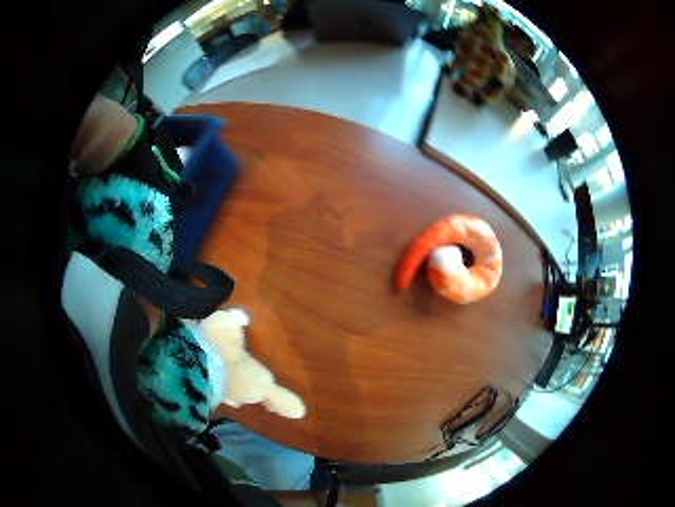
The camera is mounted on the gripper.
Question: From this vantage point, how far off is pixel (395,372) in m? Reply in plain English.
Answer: I'd estimate 0.174 meters.

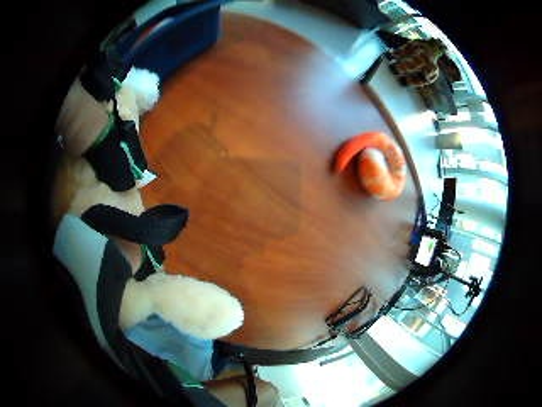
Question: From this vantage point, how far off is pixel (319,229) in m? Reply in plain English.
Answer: I'd estimate 0.169 meters.

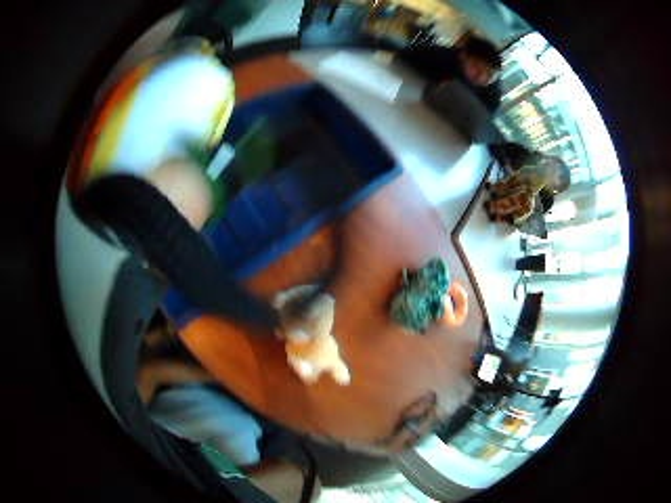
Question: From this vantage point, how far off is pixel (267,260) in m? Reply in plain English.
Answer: I'd estimate 0.153 meters.

